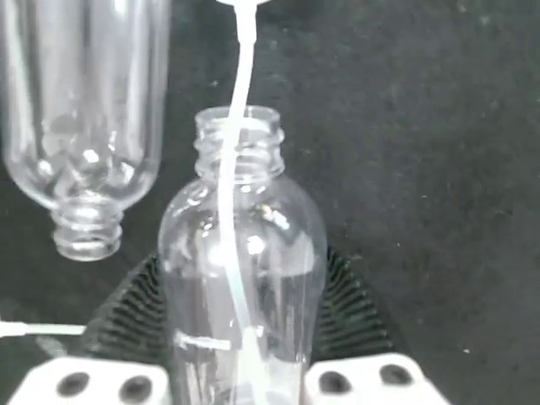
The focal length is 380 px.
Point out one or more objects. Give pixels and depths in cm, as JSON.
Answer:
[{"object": "held bottle", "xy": [240, 254], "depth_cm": 9.7}]

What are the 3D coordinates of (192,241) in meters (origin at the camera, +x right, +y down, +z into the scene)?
(-0.019, 0.011, 0.099)

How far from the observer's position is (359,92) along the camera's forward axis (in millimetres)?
134

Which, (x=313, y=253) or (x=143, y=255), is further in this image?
(x=143, y=255)

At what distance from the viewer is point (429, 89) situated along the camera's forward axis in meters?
0.135

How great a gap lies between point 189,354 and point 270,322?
2.3 centimetres

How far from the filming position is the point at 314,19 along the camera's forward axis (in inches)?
4.94

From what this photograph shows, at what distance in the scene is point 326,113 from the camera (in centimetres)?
13.5

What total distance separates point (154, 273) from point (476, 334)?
145 mm

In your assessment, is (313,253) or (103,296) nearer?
(313,253)

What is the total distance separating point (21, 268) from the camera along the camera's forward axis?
15.0 cm

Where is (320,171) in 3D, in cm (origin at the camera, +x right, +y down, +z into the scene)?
(2.0, -1.0, 14.2)

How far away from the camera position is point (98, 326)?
8.8cm

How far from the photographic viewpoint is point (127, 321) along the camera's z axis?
3.66 inches

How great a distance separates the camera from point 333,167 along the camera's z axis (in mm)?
142

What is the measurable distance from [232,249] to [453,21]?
0.106m

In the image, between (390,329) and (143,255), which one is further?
(143,255)

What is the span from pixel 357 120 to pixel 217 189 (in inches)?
2.51
